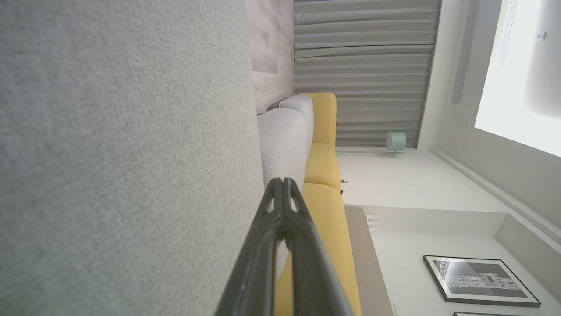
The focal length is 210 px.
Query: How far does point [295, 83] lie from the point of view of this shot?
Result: 3.42 m
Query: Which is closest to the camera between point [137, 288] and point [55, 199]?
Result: Point [55, 199]
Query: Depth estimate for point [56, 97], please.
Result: 0.08 m
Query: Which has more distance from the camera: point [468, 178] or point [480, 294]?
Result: Point [468, 178]
